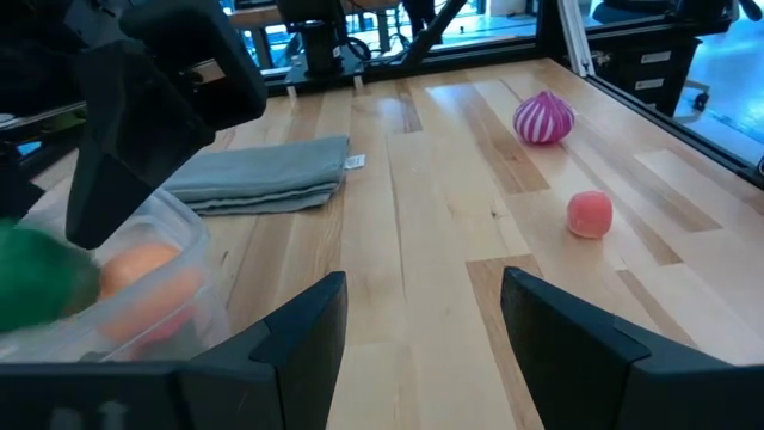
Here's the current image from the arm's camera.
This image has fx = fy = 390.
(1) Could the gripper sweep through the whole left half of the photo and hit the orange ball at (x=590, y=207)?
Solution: no
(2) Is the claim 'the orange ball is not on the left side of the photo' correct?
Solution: yes
